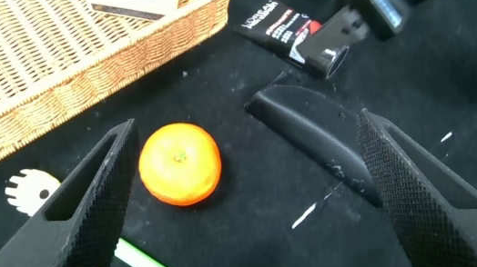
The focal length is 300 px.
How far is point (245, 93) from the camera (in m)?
0.34
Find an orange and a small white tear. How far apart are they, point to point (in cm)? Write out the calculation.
Orange: pixel (179, 163), depth ≈ 24.7 cm
Small white tear: pixel (311, 209), depth ≈ 30.1 cm
Gap across the image ≈ 13.7 cm
Depth gap = 30.1 - 24.7 = 5.4 cm
Distance = √(gap across the image² + depth gap²) = √(13.7² + 5.4²) = 14.7 cm
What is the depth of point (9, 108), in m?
0.23
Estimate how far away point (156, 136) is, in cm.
25.7
